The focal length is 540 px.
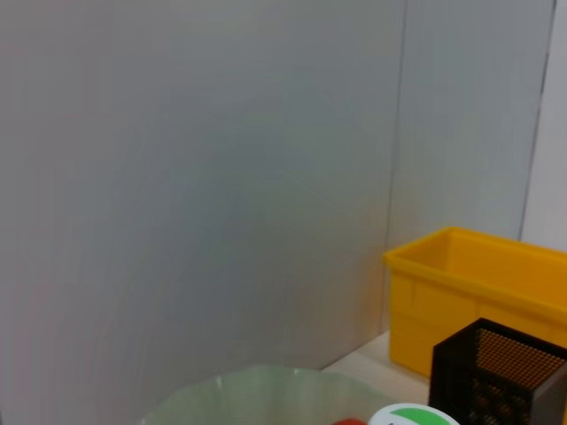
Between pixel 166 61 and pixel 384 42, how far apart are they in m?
0.24

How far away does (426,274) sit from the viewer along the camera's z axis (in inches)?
19.55

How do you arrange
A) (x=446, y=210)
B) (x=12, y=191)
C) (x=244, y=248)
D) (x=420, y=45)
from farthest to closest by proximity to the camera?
(x=446, y=210) > (x=420, y=45) > (x=244, y=248) > (x=12, y=191)

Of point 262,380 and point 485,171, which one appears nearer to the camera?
point 262,380

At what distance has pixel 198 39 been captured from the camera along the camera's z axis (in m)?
0.36

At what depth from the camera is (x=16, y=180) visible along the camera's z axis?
300 millimetres

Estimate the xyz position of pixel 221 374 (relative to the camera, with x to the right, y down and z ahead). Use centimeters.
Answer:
(-4.7, 13.2, 44.7)

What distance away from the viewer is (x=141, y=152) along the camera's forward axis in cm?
35.0

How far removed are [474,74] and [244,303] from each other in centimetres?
41.2

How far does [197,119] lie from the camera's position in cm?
37.5

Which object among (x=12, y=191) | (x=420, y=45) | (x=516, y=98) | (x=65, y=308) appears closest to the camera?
(x=12, y=191)

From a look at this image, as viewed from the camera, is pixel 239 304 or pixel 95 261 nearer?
pixel 95 261

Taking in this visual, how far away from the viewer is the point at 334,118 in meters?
0.48

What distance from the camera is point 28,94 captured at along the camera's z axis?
0.966ft

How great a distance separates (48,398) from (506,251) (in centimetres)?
45.5

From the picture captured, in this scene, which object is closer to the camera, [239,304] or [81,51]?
[81,51]

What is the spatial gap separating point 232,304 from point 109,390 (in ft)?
0.37

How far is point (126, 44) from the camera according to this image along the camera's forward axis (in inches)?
12.87

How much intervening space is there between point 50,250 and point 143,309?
8.4 centimetres

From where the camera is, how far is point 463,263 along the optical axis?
0.61 meters

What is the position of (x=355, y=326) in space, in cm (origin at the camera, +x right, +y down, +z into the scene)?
(8.4, 12.0, 58.0)

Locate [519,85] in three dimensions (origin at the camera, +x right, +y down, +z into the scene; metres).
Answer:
(0.337, -0.180, 0.759)

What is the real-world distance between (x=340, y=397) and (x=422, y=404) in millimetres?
113
